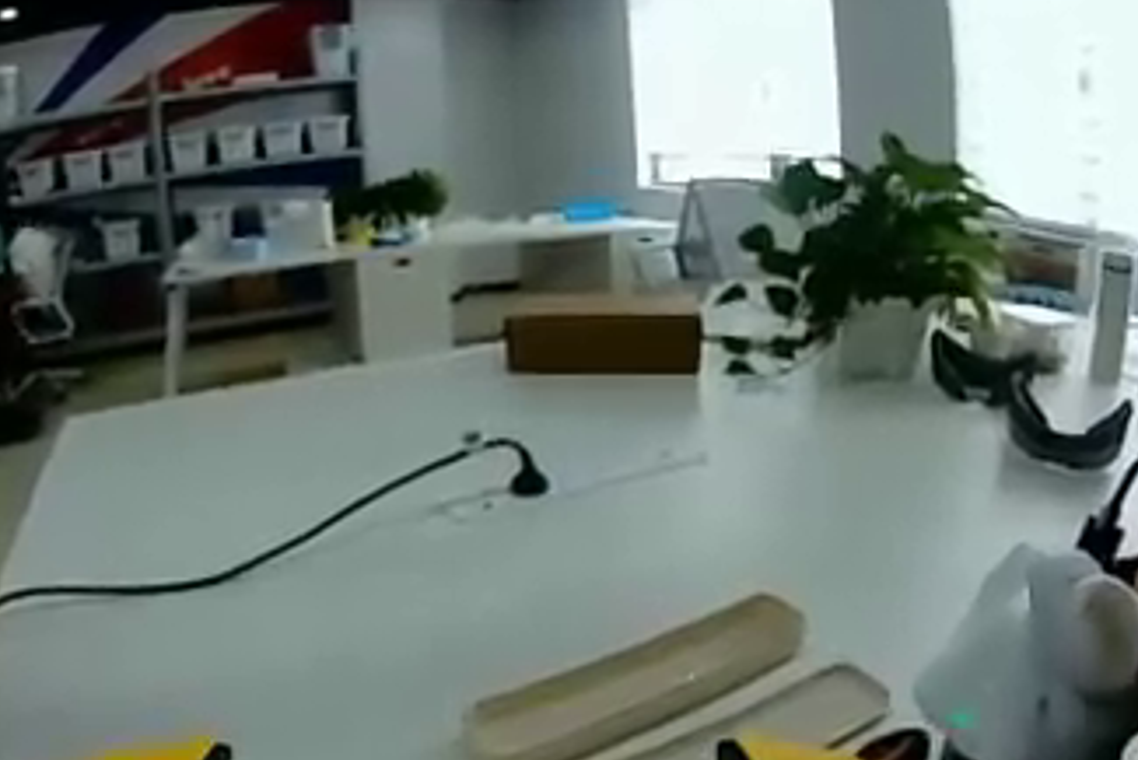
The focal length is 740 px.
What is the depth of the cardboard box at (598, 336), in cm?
113.4
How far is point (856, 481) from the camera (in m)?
0.721
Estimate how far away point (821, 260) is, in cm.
102.9
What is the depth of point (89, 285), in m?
5.066
